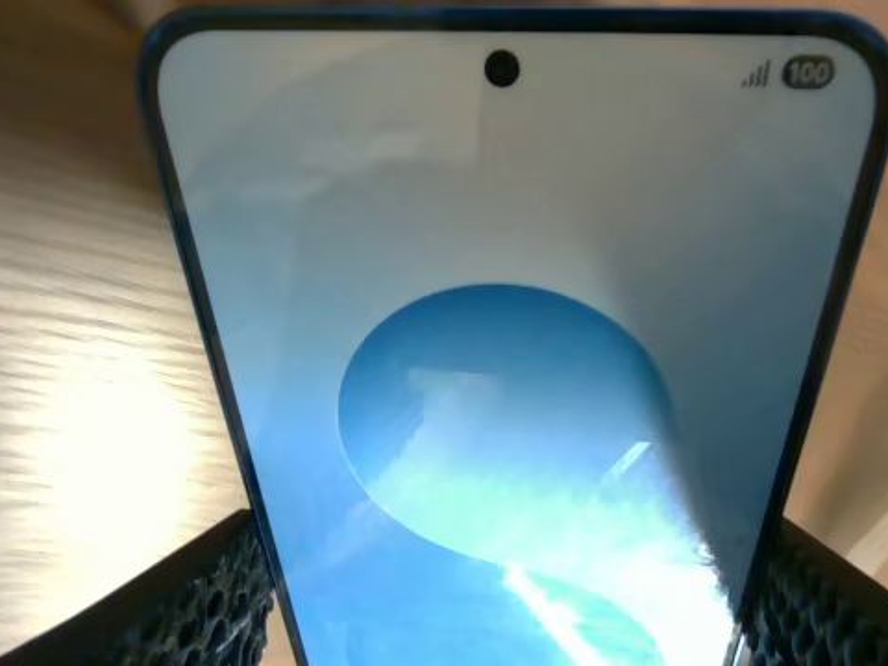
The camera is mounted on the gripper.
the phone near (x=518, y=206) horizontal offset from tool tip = 1 mm to the right
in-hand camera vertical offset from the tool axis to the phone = 56 mm up
